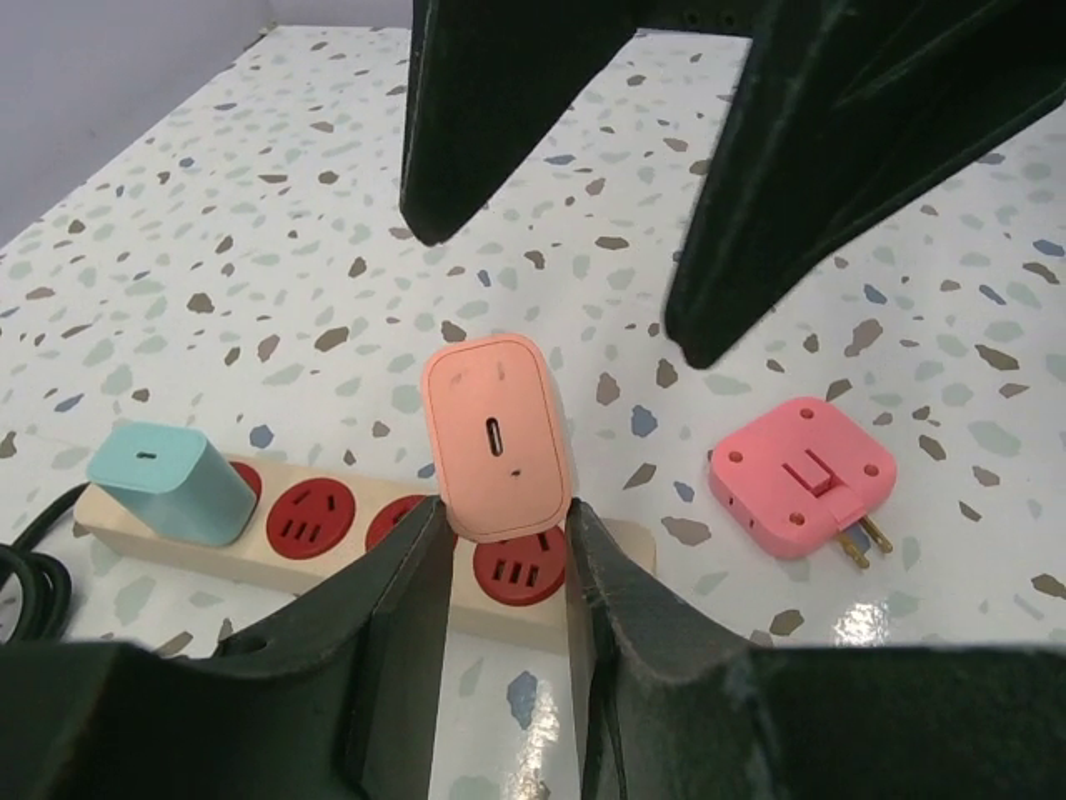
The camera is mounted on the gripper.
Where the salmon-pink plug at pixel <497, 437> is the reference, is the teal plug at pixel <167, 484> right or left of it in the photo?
left
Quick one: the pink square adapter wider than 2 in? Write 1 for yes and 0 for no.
1
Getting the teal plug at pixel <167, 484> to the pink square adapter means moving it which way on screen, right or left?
right
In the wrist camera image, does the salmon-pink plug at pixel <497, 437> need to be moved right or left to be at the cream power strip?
left
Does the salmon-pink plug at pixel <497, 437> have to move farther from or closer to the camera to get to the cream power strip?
farther
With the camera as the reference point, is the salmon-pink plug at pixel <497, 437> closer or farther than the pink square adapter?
closer
